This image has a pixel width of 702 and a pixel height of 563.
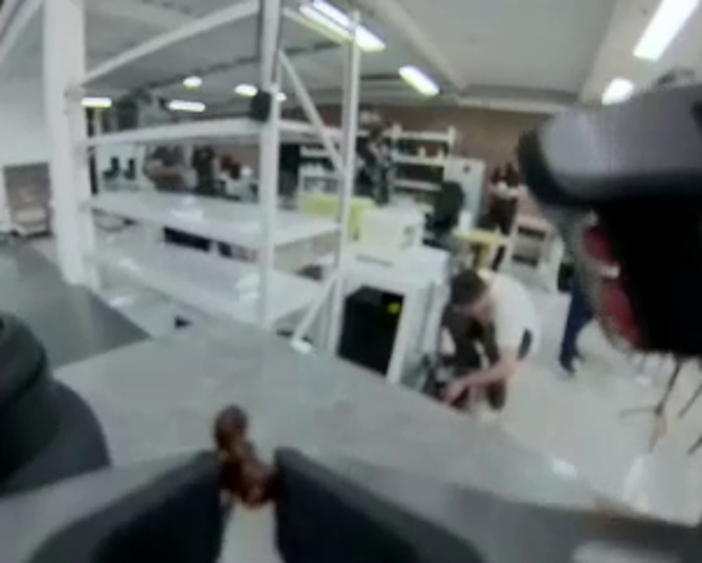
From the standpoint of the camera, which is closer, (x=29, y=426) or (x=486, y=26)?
(x=29, y=426)

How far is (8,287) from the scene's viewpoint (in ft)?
6.391

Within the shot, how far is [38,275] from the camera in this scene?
7.416ft

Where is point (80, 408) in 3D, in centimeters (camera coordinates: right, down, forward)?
(-15.1, 7.6, 15.4)

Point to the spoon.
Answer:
(240, 445)

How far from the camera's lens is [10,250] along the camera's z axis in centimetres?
272.1

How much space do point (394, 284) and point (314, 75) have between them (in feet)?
15.945

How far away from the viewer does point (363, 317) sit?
2.234 m

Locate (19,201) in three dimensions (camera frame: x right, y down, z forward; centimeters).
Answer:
(-488.6, -127.6, 365.9)

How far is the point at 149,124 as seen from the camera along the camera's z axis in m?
1.653

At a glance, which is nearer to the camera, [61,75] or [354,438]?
[354,438]

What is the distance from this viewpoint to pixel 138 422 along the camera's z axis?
1.083 feet

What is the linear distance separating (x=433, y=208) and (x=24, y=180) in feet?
21.658

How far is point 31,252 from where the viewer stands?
2756 millimetres

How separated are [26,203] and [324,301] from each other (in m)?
5.253

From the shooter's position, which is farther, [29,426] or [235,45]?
[235,45]

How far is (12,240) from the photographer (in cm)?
298.5

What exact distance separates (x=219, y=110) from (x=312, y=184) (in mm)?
2448
